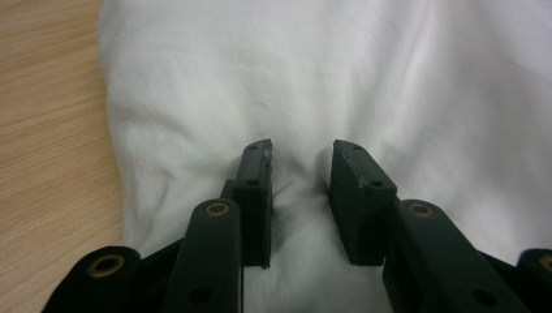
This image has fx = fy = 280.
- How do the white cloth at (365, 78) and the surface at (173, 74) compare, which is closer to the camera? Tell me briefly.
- Going with the surface at (173, 74).
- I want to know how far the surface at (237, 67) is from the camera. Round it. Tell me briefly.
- 0.15 m or so.
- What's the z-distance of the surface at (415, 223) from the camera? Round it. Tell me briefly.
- Depth: 0.07 m.
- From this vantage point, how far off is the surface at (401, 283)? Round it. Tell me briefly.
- Around 0.07 m.
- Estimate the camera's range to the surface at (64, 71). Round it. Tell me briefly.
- 0.18 m from the camera.
